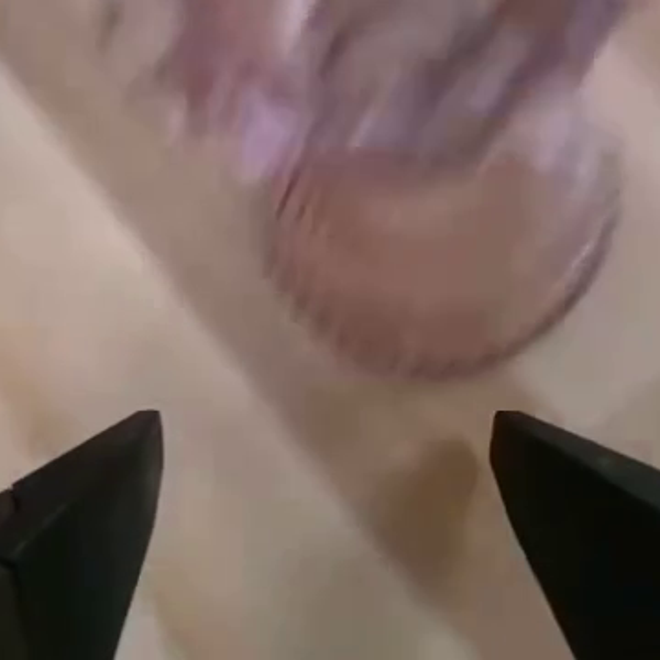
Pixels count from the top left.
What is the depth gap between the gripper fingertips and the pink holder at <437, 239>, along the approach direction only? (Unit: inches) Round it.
1 inch
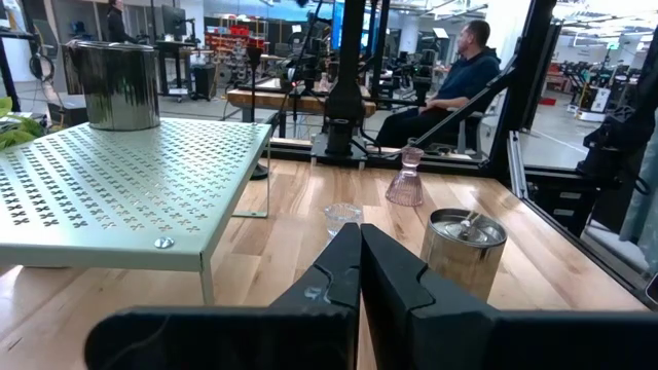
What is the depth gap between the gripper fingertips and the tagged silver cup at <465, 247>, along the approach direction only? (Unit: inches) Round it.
7 inches
